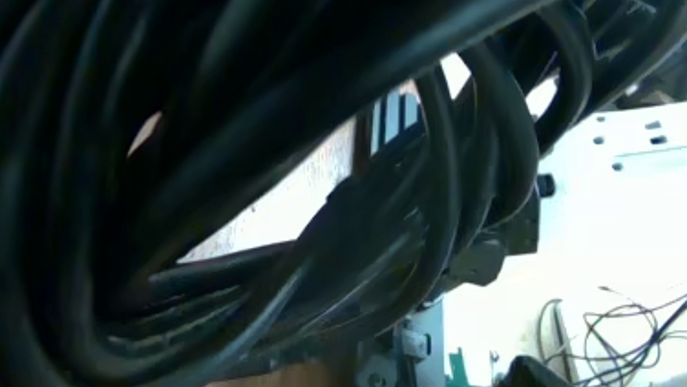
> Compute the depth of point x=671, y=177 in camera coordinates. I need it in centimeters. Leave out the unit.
32.0
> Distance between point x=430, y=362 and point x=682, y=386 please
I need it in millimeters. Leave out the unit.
1340
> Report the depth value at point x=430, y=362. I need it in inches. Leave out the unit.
16.3
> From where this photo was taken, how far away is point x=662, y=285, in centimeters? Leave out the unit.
217.0
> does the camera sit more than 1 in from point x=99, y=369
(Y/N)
Y.
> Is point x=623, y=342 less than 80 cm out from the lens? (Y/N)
N.
